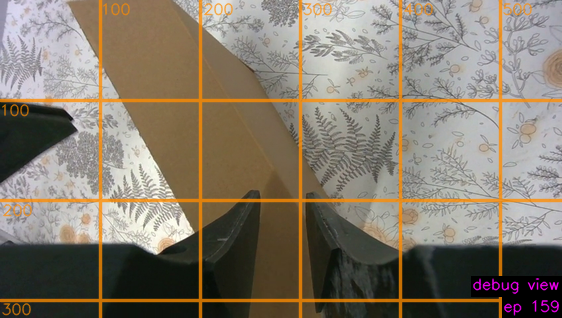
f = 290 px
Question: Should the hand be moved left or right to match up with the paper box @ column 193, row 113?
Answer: left

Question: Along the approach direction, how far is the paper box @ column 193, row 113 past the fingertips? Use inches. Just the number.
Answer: 2.5

